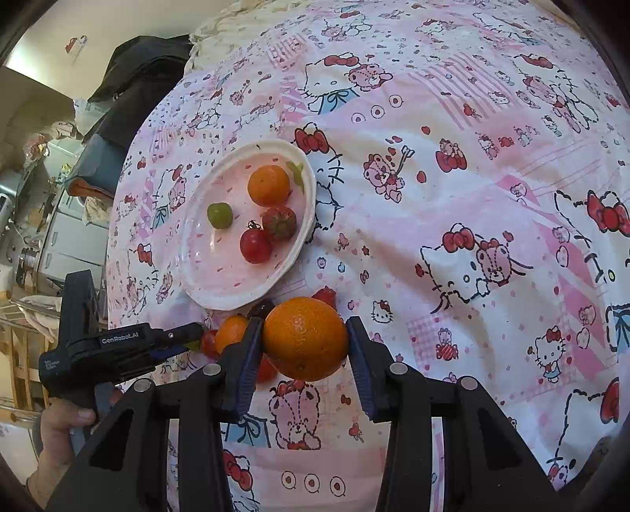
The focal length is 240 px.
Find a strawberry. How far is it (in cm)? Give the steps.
Pixel: (278, 219)
Edge pixels: (276, 206), (282, 240)
Size in pixels = √((282 - 276)² + (240 - 206)²) = 35 px
Real size ≈ 3.1 cm
Depth = focal length · real size / size in pixels = 240 · 3.1 / 35 = 21.3 cm
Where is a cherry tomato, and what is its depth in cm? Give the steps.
Pixel: (256, 247)
Edge pixels: (247, 229), (262, 262)
Size in pixels = √((262 - 247)² + (262 - 229)²) = 36 px
Real size ≈ 3.4 cm
Depth = focal length · real size / size in pixels = 240 · 3.4 / 36 = 22.7 cm
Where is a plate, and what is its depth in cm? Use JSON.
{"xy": [217, 278], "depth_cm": 26.3}
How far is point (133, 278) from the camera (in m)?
0.348
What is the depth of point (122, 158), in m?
0.480
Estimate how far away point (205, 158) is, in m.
0.334
